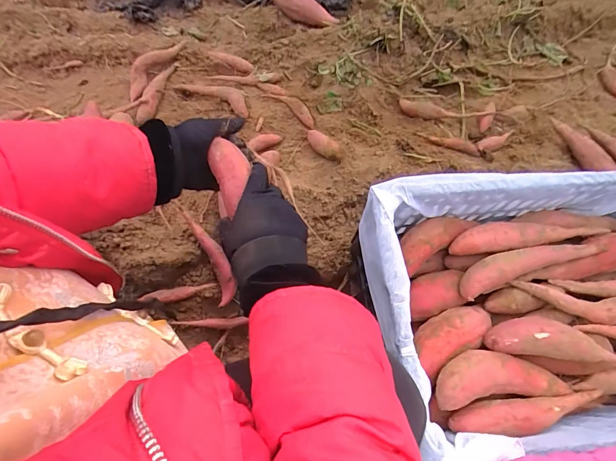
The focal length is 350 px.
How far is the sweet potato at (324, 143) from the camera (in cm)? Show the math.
Endpoints: (307, 136), (341, 155)
Actual size ≈ 8.6 cm
Apparent size = √((341 - 307)² + (155 - 136)²) = 39 px
Distance = focal length · actual size / apparent size = 350 · 8.6 / 39 = 77.2 cm
